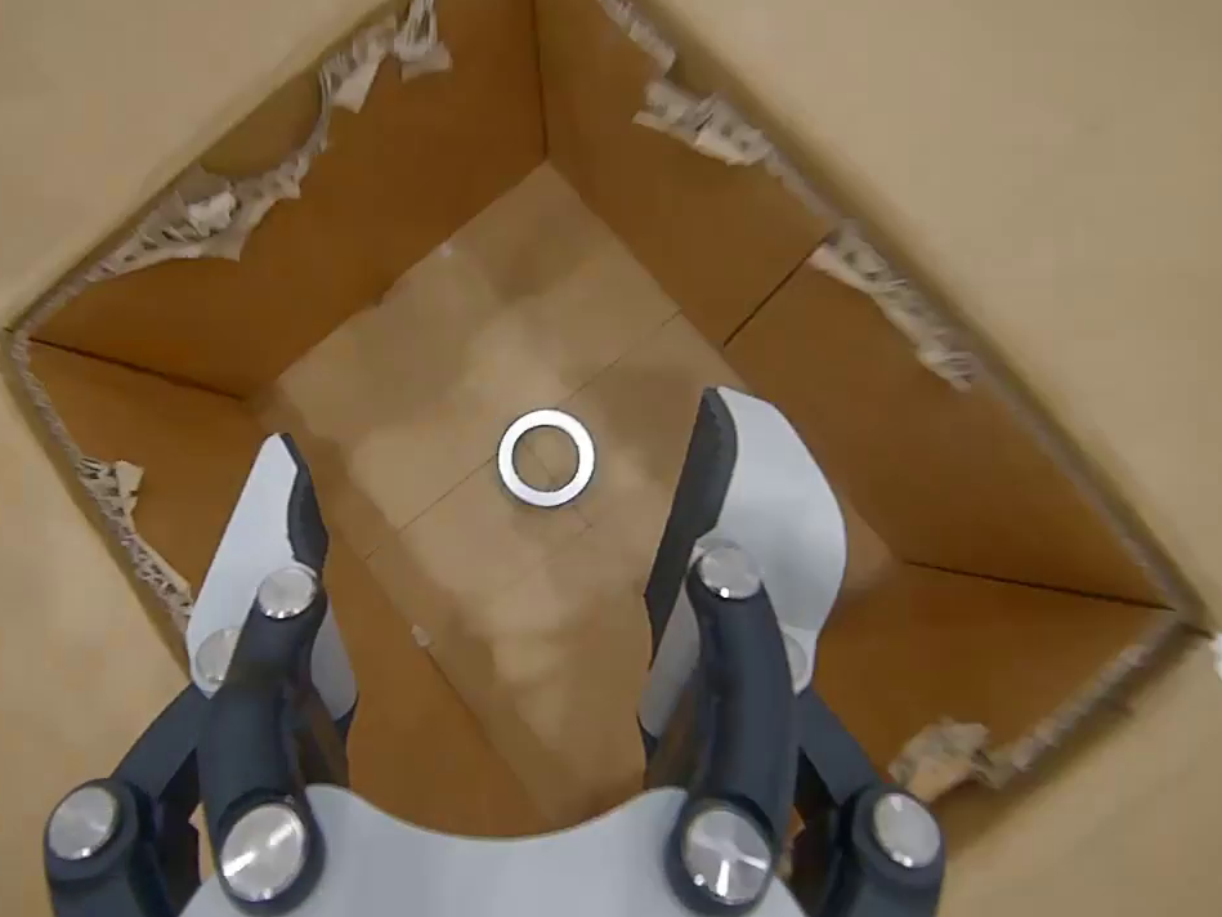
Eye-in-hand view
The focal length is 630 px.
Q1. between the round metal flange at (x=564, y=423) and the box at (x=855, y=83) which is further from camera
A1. The round metal flange

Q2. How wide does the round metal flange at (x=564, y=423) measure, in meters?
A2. 0.051m

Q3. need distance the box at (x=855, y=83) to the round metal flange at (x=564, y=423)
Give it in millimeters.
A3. 206mm

